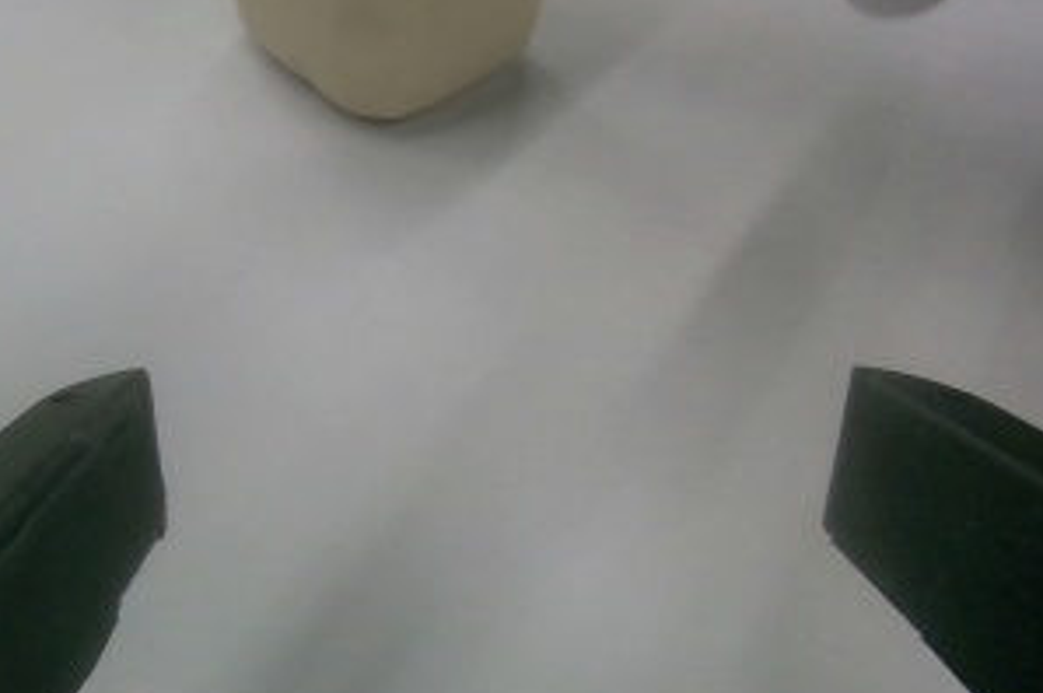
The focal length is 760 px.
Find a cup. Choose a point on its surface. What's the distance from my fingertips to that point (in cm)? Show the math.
Where the fingertips would meet: pixel (485, 404), depth ≈ 11.4 cm
Cup: pixel (390, 15), depth ≈ 20.2 cm
Forward = object depth - fingertip depth = 20.2 - 11.4 = 8.8 cm
Right of the fingertips ≈ -1.8 cm
Down from the fingertips ≈ -9.8 cm
Distance = sqrt(forward^2 + right^2 + down^2) = sqrt(8.8^2 + (-1.8)^2 + (-9.8)^2) = 13.3 cm
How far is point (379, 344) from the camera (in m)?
0.193
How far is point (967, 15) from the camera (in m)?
0.313
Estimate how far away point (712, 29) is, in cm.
28.9
